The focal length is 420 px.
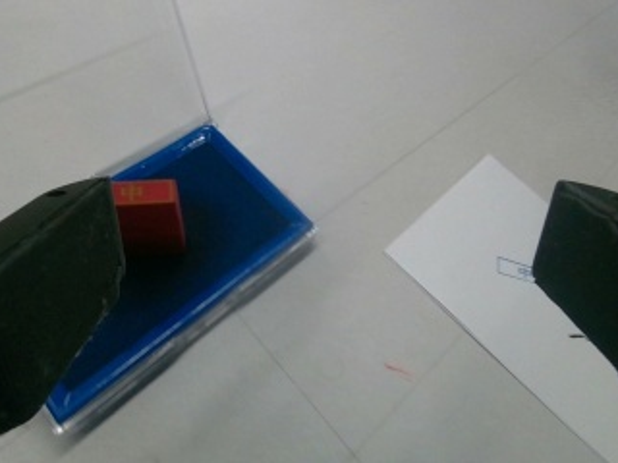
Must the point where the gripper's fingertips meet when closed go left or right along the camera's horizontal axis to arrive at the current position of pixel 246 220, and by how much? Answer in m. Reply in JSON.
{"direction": "left", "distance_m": 0.033}

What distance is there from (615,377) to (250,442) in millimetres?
180

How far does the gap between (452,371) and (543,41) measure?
295mm

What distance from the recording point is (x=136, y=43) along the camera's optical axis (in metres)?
0.274

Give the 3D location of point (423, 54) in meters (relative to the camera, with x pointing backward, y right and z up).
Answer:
(-0.313, 0.085, 0.131)

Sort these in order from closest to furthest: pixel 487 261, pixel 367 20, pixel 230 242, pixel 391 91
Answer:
pixel 230 242 < pixel 487 261 < pixel 391 91 < pixel 367 20

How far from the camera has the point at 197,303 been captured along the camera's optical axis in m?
0.179

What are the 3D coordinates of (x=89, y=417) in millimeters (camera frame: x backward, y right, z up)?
(-165, -88, -75)

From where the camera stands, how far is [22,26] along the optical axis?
26.5 cm

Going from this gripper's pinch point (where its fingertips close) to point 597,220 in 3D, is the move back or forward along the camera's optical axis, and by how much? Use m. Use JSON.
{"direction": "back", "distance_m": 0.034}

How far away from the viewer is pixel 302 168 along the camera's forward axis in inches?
9.55

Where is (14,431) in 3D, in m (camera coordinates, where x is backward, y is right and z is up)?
(-0.159, -0.114, -0.078)

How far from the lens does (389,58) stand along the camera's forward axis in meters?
0.304

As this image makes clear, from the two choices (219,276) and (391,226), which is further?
(391,226)

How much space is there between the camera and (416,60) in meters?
0.308

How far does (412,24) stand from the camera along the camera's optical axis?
0.330 m

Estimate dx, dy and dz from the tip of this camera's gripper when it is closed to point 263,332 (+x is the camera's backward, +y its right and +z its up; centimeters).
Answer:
(-8.5, -2.3, -5.1)

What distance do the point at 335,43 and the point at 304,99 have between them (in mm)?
64

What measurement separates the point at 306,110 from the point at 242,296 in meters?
0.130

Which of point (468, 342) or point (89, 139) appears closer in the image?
point (468, 342)

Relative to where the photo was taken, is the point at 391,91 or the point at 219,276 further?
the point at 391,91

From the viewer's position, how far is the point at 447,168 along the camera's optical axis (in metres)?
0.260

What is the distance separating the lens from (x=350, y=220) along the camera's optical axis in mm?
230

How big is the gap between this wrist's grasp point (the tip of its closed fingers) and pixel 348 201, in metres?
0.130

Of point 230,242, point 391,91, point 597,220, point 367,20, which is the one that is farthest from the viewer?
point 367,20

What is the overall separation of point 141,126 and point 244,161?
71mm

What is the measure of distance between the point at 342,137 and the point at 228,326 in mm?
135
